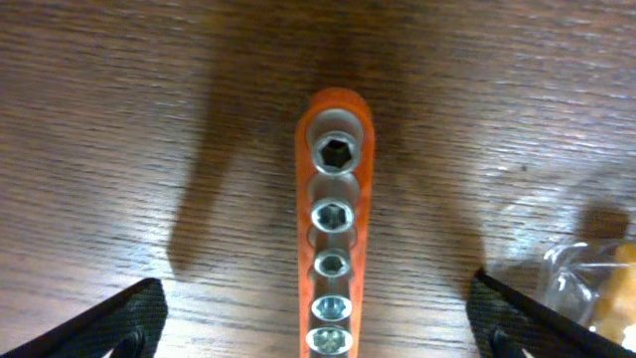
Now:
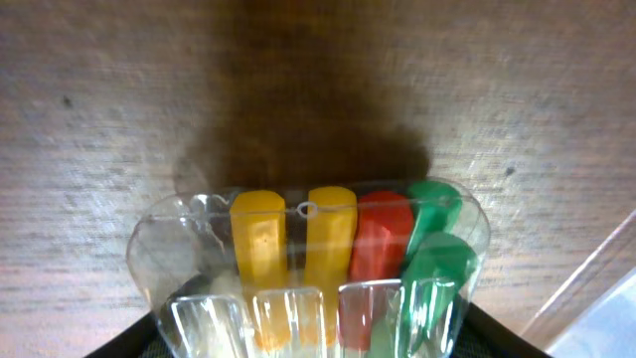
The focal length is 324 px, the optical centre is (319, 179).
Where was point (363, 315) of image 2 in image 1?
out of view
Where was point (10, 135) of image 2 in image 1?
[460, 190]
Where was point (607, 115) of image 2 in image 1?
out of view
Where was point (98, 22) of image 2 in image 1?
[597, 113]
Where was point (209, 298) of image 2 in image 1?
moved
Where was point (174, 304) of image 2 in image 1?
moved
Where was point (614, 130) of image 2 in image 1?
out of view
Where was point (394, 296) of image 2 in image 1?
out of view
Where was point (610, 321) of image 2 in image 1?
out of view
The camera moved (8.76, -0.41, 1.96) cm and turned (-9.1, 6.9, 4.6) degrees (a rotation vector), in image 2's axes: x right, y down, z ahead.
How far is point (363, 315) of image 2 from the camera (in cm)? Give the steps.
Match in image 1: out of view, so can't triangulate
Depth by eye ≈ 6.4 cm
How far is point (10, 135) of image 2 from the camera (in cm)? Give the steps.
Match in image 1: (460, 190)
Lens distortion: small
Without the rotation = (460, 190) rotated by (9.1, -6.9, -4.6) degrees = (415, 129)
Parallax in x = 415 − 10 = 405 px
Pixels from centre = 415 − 319 = 96 px
Depth = (focal length × move right − pixels from centre × move ahead) / parallax = (324 × 8.76 − 96 × 1.96) / 405 = (2838.24 − 188.16) / 405 = 2650.08 / 405 = 6.5 cm
